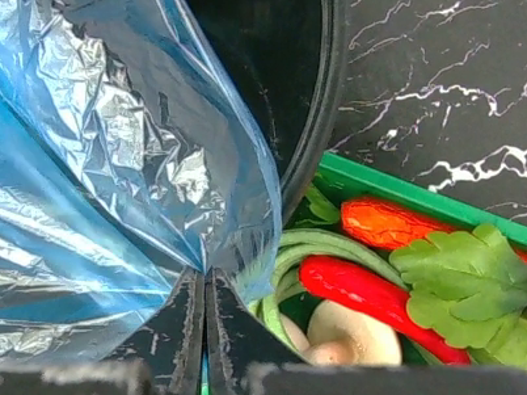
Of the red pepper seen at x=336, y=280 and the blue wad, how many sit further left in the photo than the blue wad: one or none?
None
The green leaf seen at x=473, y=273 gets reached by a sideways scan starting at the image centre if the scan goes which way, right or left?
Right
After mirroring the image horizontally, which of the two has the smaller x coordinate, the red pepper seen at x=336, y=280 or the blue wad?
The red pepper
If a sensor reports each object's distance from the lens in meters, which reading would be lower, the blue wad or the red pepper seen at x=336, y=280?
The blue wad
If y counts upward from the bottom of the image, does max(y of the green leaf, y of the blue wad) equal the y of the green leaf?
No
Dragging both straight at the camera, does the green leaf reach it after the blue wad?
Yes
